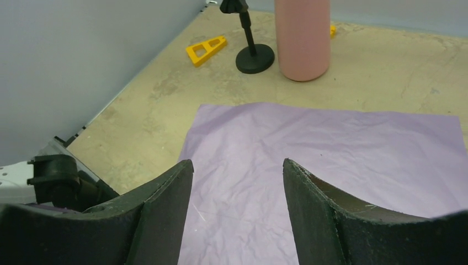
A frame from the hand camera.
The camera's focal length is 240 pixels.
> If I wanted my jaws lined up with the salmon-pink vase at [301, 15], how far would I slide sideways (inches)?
That's 4.8 in to the right.
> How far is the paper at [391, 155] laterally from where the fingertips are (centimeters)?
My estimate is 28.3 cm to the right.
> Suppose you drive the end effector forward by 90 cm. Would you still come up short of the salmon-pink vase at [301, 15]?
No.
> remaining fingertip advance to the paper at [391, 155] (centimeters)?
That'd be 19.0 cm.
